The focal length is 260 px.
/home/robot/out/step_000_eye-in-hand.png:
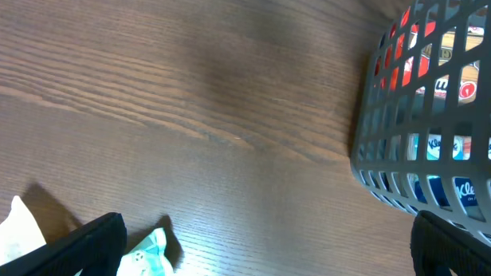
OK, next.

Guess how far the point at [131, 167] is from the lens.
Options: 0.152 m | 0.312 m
0.312 m
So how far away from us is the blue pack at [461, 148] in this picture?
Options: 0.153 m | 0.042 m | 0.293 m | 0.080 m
0.153 m
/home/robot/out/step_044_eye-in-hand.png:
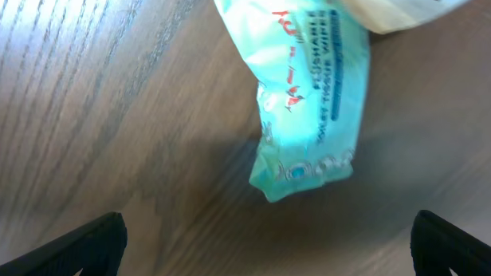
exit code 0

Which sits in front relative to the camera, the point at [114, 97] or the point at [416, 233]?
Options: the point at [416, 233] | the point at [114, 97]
the point at [416, 233]
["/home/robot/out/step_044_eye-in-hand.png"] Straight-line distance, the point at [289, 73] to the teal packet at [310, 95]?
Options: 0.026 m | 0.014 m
0.014 m
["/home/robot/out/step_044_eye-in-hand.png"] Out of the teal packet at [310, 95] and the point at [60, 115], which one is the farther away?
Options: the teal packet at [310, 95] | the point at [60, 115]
the point at [60, 115]
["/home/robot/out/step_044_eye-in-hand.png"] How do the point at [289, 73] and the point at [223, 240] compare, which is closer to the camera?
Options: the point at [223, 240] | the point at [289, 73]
the point at [289, 73]
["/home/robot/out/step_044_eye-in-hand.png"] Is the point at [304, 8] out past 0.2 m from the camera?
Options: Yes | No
No
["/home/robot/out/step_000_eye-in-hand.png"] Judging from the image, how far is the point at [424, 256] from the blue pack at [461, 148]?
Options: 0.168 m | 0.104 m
0.104 m
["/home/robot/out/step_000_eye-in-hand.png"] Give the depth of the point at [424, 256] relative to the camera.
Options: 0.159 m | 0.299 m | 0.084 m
0.084 m
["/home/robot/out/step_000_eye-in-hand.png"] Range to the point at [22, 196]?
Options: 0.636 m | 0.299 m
0.299 m
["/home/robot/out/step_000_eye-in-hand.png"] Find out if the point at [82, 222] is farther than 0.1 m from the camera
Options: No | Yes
Yes
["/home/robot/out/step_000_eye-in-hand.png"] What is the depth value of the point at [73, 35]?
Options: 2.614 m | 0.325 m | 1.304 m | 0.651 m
0.325 m
